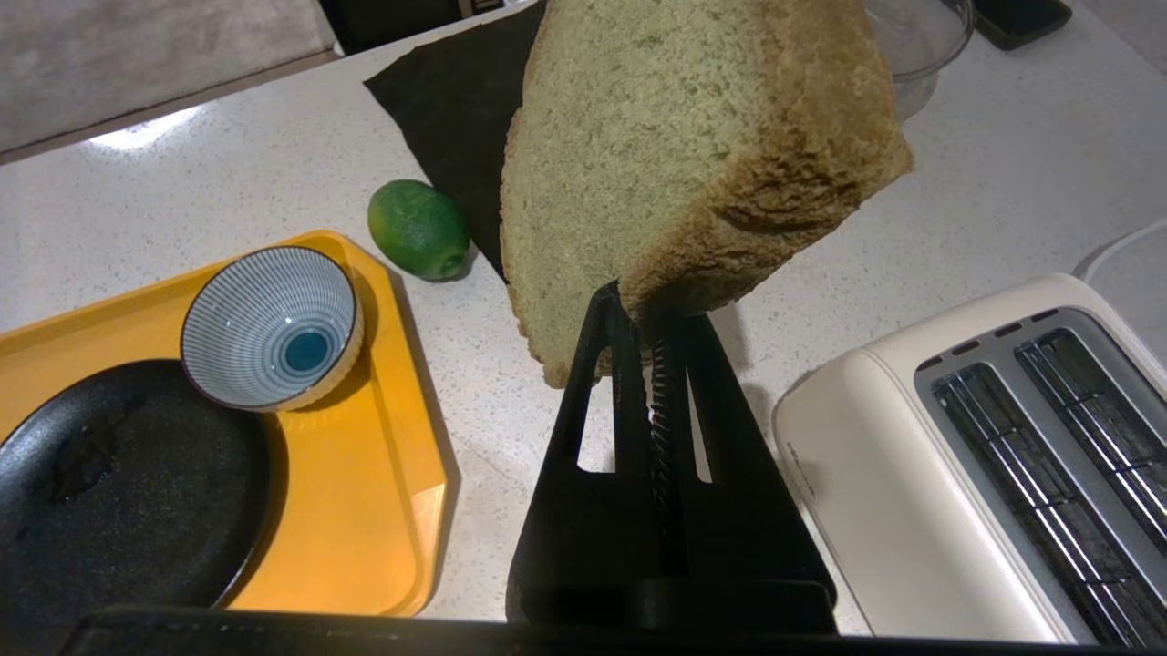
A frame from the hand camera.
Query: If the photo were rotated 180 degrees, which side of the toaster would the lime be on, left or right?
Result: right
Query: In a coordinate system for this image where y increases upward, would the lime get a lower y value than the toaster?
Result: no
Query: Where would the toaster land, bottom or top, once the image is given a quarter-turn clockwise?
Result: bottom
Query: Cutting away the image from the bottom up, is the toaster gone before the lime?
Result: yes
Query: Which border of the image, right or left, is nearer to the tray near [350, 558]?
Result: left
